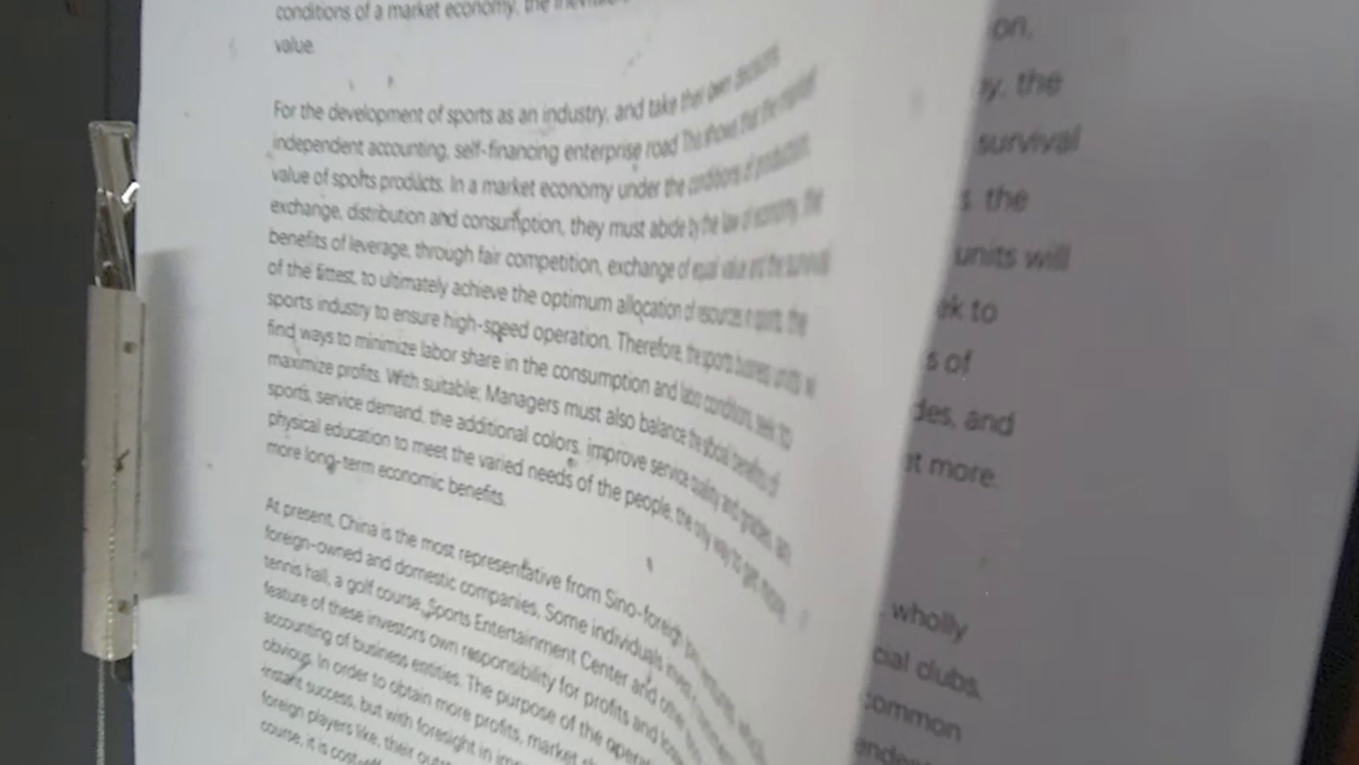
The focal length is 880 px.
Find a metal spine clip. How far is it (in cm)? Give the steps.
Location: (116, 312)
Opposite edges: (109, 661), (118, 123)
Span in the image = sqrt((118 - 109)^2 + (661 - 123)^2) = 538 px
Real span: about 10.4 cm
Depth = focal length * real span / span in the image = 880 * 10.4 / 538 = 17.0 cm
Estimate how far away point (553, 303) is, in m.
0.146
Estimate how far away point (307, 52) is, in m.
0.167
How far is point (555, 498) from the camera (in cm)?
14.8
